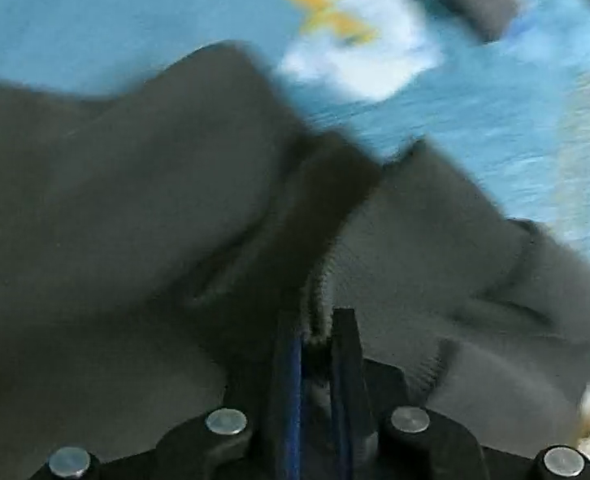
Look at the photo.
1. I need to know if the spot at x=160, y=107 is closer than 30 centimeters to the camera.
Yes.
2. I need to know if the spot at x=126, y=39 is closer than 40 centimeters to the camera.
Yes.
3. I need to know if the spot at x=425, y=40 is closer than 10 centimeters to the camera.
No.
4. I need to know if the spot at x=284, y=207 is closer than 30 centimeters to the camera.
Yes.
